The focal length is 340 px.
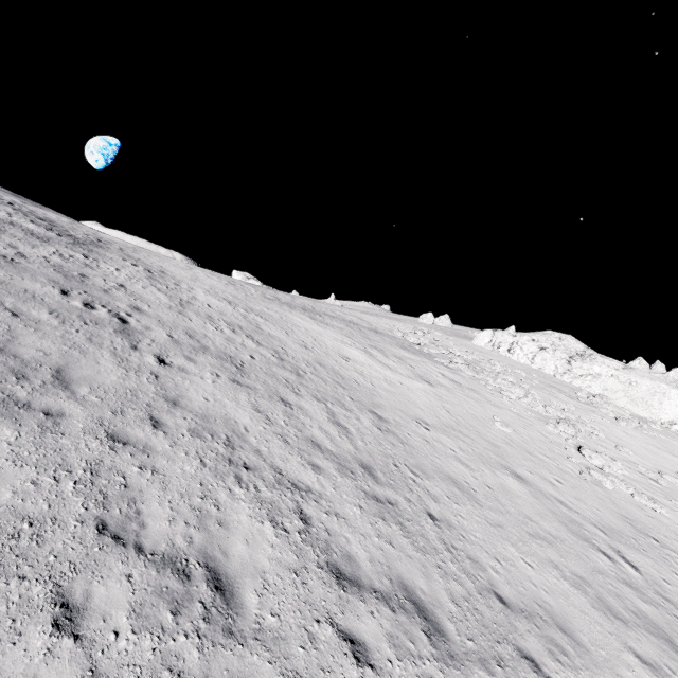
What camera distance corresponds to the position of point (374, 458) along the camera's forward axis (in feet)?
37.1

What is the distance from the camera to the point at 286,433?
10273 millimetres

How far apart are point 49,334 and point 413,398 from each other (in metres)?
15.5

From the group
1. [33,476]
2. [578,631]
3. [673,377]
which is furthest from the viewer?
[673,377]

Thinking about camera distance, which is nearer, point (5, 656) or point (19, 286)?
point (5, 656)

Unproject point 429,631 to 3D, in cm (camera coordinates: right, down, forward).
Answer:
(170, 550, 636)

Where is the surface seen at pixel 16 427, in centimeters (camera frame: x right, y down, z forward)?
(-576, 158, 605)

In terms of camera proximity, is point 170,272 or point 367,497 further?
point 170,272

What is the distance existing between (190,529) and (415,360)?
72.9 feet

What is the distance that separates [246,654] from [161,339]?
10.2 metres

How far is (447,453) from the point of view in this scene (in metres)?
14.0

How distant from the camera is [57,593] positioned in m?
4.21

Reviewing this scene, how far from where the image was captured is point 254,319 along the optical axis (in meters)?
21.2

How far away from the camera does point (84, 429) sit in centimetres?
677

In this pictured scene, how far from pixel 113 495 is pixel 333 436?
22.0 feet

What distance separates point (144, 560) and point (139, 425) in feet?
10.9

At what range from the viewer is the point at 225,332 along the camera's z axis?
1634 centimetres

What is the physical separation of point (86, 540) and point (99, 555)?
31cm

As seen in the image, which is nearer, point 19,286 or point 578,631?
point 578,631

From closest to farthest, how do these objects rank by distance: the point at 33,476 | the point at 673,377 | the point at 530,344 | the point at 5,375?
the point at 33,476
the point at 5,375
the point at 530,344
the point at 673,377

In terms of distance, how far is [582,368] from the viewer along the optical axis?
3359cm

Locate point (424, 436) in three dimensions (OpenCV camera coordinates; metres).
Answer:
(3.66, 4.21, 14.55)

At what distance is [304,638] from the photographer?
5.19 m
